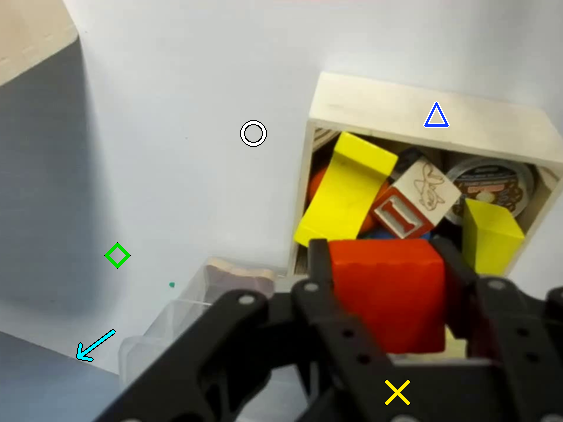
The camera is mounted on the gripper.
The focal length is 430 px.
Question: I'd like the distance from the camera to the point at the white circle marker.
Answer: 11.2 in.

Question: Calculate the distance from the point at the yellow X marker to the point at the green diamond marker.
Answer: 13.9 in.

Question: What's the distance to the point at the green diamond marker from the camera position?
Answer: 15.2 in.

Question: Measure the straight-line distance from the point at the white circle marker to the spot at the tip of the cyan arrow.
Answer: 15.4 in.

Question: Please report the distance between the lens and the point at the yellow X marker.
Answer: 3.0 in.

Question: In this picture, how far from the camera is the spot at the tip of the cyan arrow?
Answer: 20.4 in.

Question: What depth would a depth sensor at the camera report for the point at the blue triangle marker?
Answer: 8.7 in.

